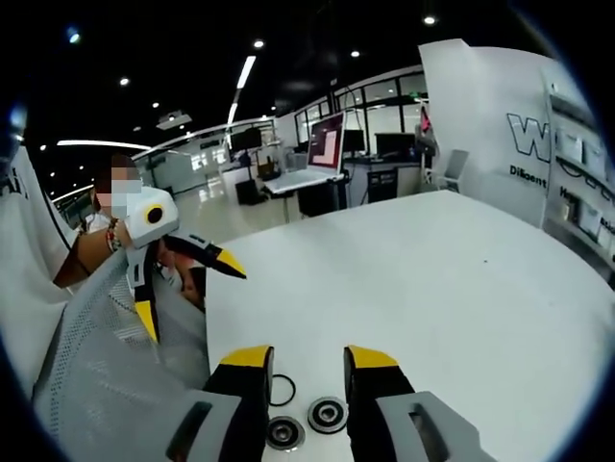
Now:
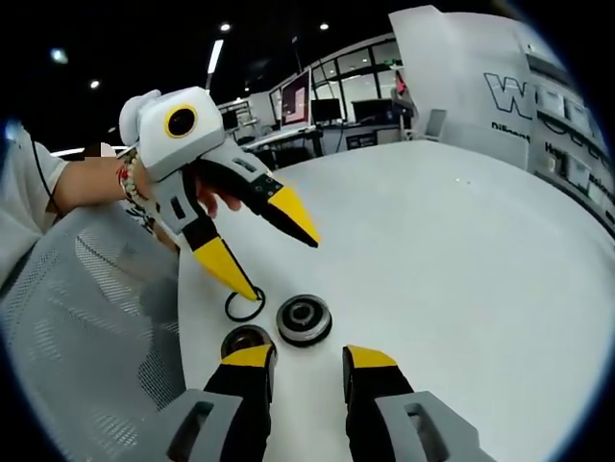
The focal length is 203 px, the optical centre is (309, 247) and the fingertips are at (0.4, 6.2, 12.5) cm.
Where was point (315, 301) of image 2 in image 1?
[337, 403]
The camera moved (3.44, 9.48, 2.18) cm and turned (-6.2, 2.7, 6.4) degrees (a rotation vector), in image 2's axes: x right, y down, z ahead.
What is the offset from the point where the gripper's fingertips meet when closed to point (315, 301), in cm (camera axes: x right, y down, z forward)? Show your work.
Same point in image 1: (337, 403)
Lens distortion: too large to triangulate
Depth ≈ 15.7 cm
Right of the camera = (x - centre x) · depth / focal length = (315 - 309) · 15.7 / 203 = 0.5 cm
Down from the camera = (y - centre y) · depth / focal length = (301 - 247) · 15.7 / 203 = 4.2 cm
From the fingertips = (right, down, depth) - fingertips = (0.5, 4.2, 15.7) - (0.4, 6.2, 12.5) = (0.1, -2.0, 3.2) cm
Would the fingertips close on that exact spot? no
